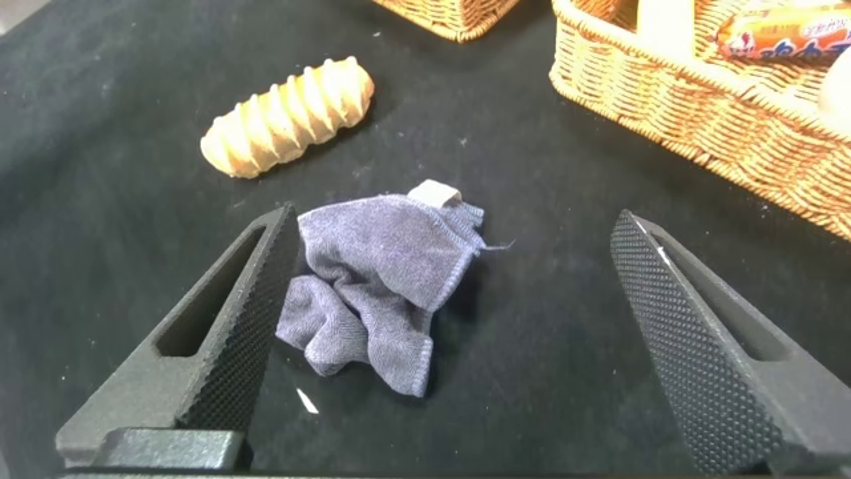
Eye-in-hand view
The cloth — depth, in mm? That's 253 mm.
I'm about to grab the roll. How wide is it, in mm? Something like 59 mm.
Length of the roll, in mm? 144 mm, roughly.
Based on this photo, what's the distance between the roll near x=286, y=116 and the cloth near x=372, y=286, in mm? The distance is about 166 mm.
